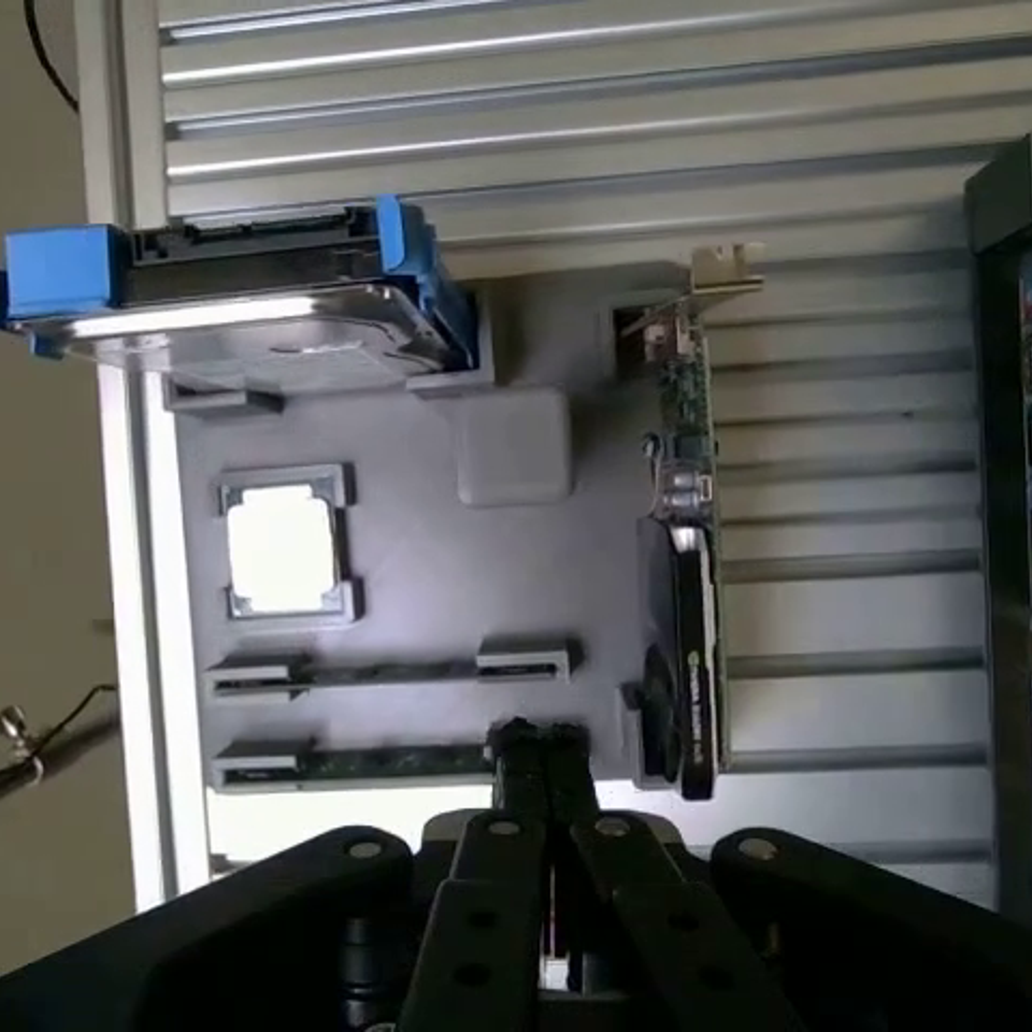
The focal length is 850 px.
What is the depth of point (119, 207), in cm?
36.3
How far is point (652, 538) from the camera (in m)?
0.288
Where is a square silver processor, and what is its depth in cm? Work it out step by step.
Position in the image: (287, 557)
Opposite edges: (282, 470), (295, 626)
Apparent size = √((295 − 282)² + (626 − 470)²) = 157 px
True size ≈ 6.3 cm
Depth = focal length × true size / apparent size = 850 × 6.3 / 157 = 34.1 cm
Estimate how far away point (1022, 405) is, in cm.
31.2
